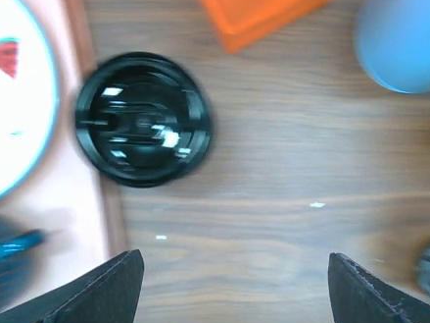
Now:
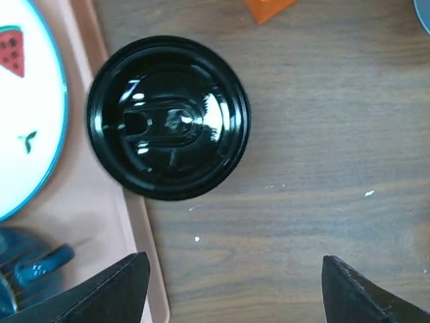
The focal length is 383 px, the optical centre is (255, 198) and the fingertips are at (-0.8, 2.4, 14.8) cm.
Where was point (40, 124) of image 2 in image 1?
[26, 124]
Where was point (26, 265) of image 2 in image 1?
[1, 243]
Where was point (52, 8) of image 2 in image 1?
[52, 26]
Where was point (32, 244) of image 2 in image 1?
[9, 229]
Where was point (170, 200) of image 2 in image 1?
[138, 190]
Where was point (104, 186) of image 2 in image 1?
[81, 183]
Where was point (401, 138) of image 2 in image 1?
[345, 159]
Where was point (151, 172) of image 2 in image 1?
[123, 163]
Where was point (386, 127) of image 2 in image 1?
[332, 148]
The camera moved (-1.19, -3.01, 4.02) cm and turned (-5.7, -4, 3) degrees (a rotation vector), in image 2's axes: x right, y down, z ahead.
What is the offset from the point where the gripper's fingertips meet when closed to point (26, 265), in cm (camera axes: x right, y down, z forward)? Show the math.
In image 1: (1, 243)
Lens distortion: small
With the camera's turn undone = (1, 243) rotated by (5.7, 4, -3) degrees = (41, 215)
Parallax in y = 215 - 265 = -50 px
Pixels from centre = 215 - 198 = 17 px
Depth = (focal length * move down - pixels from centre * move ahead) / parallax = (383 * (-3.01) - 17 * 4.02) / (-50) = (-1152.83 - 68.34) / (-50) = -1221.17 / (-50) = 24.4 cm
Right of the camera = (x - centre x) * depth / focal length = (26 - 255) * 24.4 / 383 = -14.6 cm
Down from the camera = (y - centre y) * depth / focal length = (265 - 198) * 24.4 / 383 = 4.3 cm
From the fingertips = (right, down, depth) - fingertips = (-14.6, 4.3, 24.4) - (-0.8, 2.4, 14.8) = (-13.8, 1.9, 9.6) cm
Between the fingers? no
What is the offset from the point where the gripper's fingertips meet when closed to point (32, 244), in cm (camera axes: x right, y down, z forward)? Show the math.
In image 1: (9, 229)
Lens distortion: small
With the camera's turn undone = (9, 229) rotated by (5.7, 4, -3) degrees = (47, 202)
Parallax in y = 202 - 244 = -42 px
Pixels from centre = 202 - 198 = 4 px
Depth = (focal length * move down - pixels from centre * move ahead) / parallax = (383 * (-3.01) - 4 * 4.02) / (-42) = (-1152.83 - 16.08) / (-42) = -1168.91 / (-42) = 27.8 cm
Right of the camera: about -16.3 cm
Down from the camera: about 3.4 cm
From the fingertips = (right, down, depth) - fingertips = (-16.3, 3.4, 27.8) - (-0.8, 2.4, 14.8) = (-15.5, 1.0, 13.0) cm
Between the fingers? no
